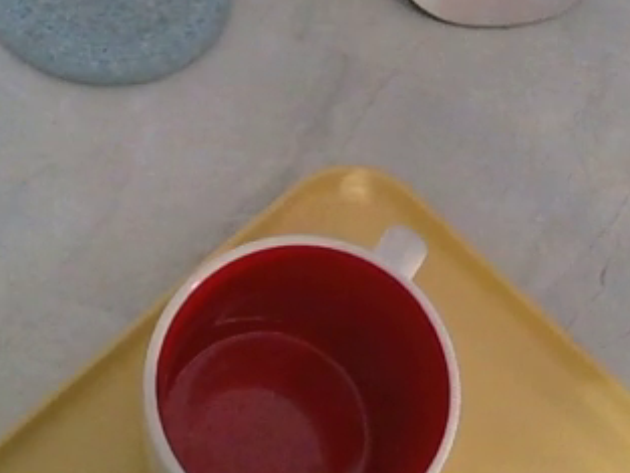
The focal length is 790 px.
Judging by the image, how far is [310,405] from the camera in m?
0.28

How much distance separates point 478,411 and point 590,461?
0.160ft

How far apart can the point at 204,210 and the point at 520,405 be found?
0.14 metres

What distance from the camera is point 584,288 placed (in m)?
0.34

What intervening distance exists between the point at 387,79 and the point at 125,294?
154 mm

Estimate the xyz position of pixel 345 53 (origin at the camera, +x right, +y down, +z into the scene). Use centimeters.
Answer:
(1.4, -8.2, 36.4)

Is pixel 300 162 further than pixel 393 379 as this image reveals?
Yes

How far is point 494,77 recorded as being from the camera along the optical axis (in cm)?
37.6

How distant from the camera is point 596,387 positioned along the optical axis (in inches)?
12.13

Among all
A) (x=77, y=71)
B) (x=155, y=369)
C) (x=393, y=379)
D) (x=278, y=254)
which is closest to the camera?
(x=155, y=369)

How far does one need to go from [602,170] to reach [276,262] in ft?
0.67

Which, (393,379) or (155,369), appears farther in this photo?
(393,379)

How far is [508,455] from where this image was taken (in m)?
0.29

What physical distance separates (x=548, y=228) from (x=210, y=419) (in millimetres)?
171

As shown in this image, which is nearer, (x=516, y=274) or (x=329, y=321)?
(x=329, y=321)

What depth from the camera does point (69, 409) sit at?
0.27 meters

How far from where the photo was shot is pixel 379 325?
24.4 cm

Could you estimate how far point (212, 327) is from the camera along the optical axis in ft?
0.85

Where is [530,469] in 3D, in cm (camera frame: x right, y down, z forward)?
(8.2, 8.8, 29.1)

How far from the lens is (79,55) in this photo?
330mm

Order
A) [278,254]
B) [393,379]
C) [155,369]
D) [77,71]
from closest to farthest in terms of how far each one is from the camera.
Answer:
[155,369], [278,254], [393,379], [77,71]

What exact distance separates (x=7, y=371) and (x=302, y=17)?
0.661 feet

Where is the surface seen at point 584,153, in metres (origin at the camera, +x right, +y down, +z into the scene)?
(0.125, -0.038, 0.367)
